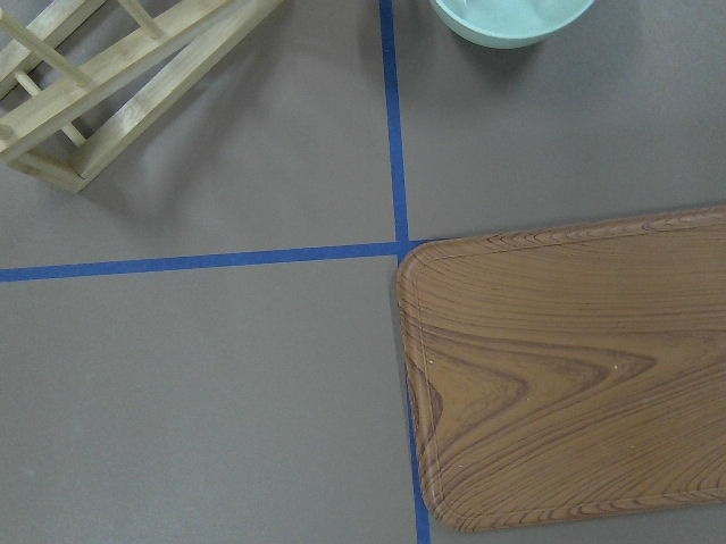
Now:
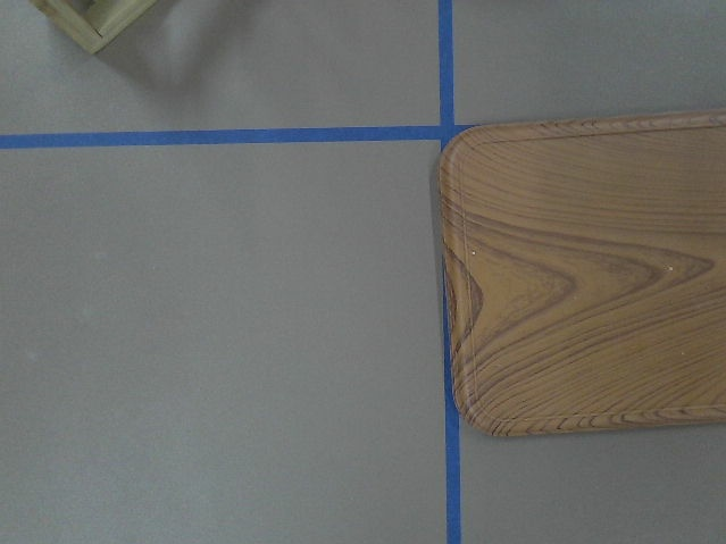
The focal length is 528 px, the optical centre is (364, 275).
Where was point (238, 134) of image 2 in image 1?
[211, 259]
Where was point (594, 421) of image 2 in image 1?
[553, 515]
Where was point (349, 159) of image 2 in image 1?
[314, 277]
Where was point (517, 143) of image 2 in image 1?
[466, 258]
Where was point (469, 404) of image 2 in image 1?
[436, 504]
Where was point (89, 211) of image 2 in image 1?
[78, 336]
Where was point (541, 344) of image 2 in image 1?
[499, 444]
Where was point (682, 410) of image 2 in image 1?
[635, 500]
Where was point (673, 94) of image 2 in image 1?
[608, 203]
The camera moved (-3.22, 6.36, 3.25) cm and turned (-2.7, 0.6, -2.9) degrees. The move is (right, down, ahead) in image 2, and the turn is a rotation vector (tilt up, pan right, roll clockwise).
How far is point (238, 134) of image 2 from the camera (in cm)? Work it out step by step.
Match in image 1: (211, 259)
Lens distortion: small
With the camera's turn undone = (211, 259) rotated by (2.7, -0.6, 2.9) degrees = (206, 226)
Parallax in y = 226 − 134 = 92 px
Pixels from centre = 226 − 275 = -49 px
Depth = (focal length × move down − pixels from centre × move ahead) ÷ parallax = (528 × 6.36 − (-49) × 3.25) ÷ 92 = (3358.08 − (-159.25)) ÷ 92 = 3517.33 ÷ 92 = 38.2 cm
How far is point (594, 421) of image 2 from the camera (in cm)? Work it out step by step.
Match in image 1: (553, 515)
Lens distortion: small
With the camera's turn undone = (553, 515) rotated by (2.7, -0.6, 2.9) degrees = (532, 494)
Parallax in y = 494 − 421 = 73 px
Pixels from centre = 494 − 275 = 219 px
Depth = (focal length × move down − pixels from centre × move ahead) ÷ parallax = (528 × 6.36 − 219 × 3.25) ÷ 73 = (3358.08 − 711.75) ÷ 73 = 2646.33 ÷ 73 = 36.3 cm
